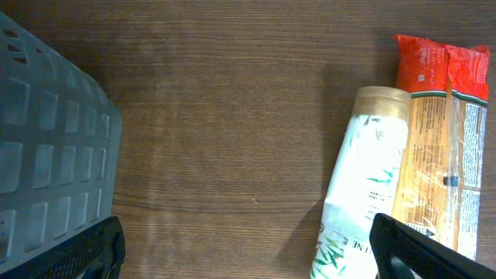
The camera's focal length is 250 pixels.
**Which direction, left or right, aligns the end effector with the orange-ended cracker pack?**
right

**Which direction, left or right, aligns the end effector with the grey basket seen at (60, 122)?**
left

**How far forward along the approach axis does the orange-ended cracker pack sit relative to the gripper's fingertips?**
roughly 164 mm

**Given the gripper's current pointing direction, how far ahead of the fingertips is the grey basket?**
roughly 86 mm

